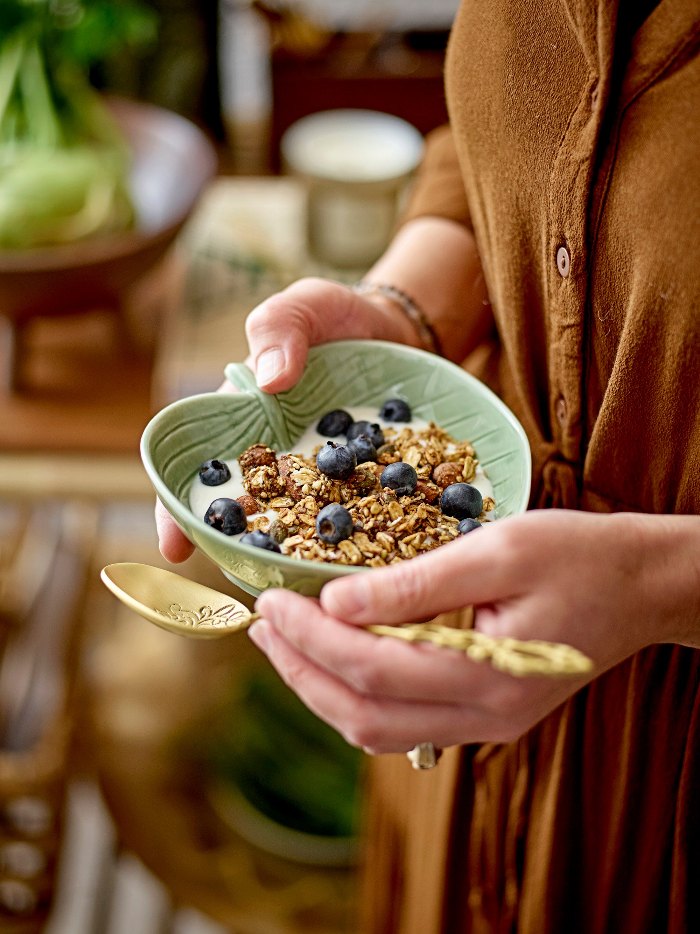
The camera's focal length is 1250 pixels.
length the brass spoon at 231,615 please
A rough figure will do.
Answer: 18 centimeters
Measure the green leaf-shaped bowl at 303,408 to the beaded bracelet at 407,311, straight line. A rough figure will do.
Answer: 7 centimeters
Camera-to-brass spoon at 231,615 range? A rough figure will do.
Answer: 47 centimeters
How long is the green leaf-shaped bowl at 303,408, as best you can tell? A rough figure will do.
Answer: 15 centimeters
Camera-to-beaded bracelet at 407,311 range? A rough figure will do.
Answer: 57 centimeters
